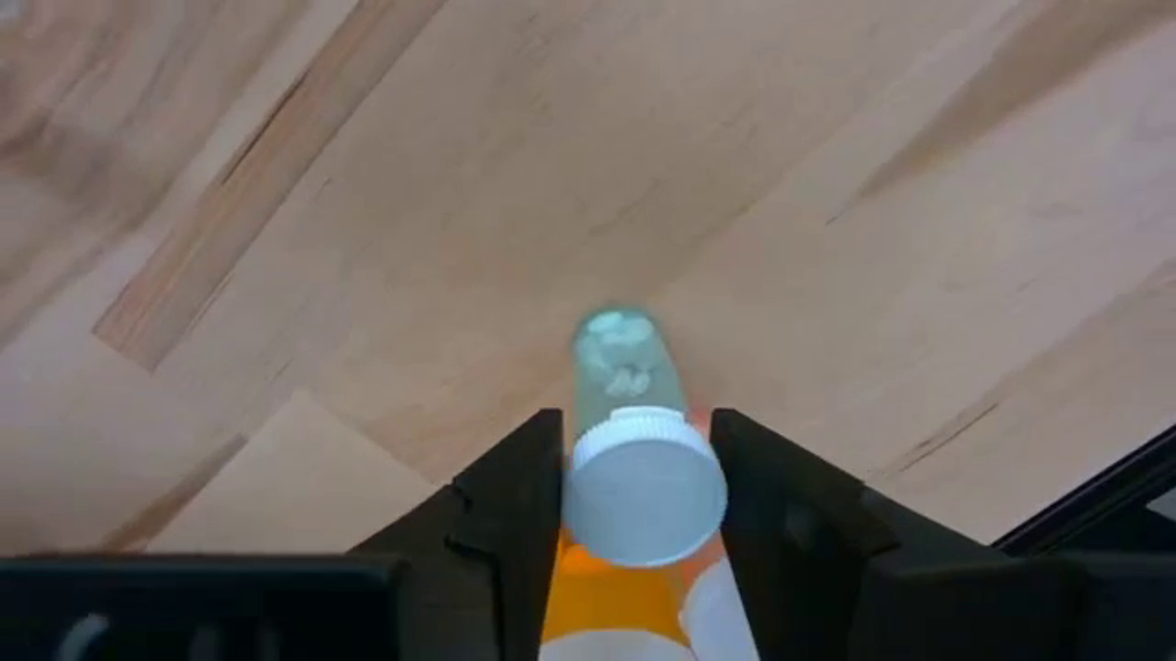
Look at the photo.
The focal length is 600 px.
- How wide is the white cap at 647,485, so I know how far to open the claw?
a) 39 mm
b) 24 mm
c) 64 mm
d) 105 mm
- b) 24 mm
